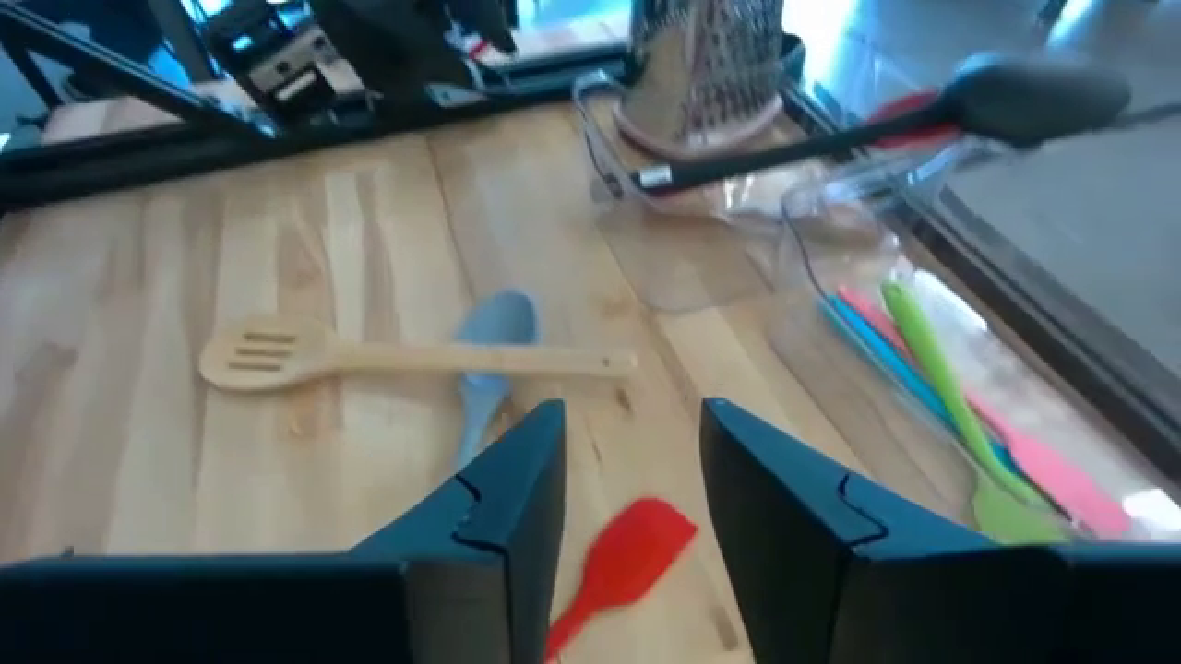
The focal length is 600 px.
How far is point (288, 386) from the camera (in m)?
0.398
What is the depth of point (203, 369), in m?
0.404
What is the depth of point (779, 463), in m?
0.079
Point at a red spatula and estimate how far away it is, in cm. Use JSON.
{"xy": [619, 565], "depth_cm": 31.3}
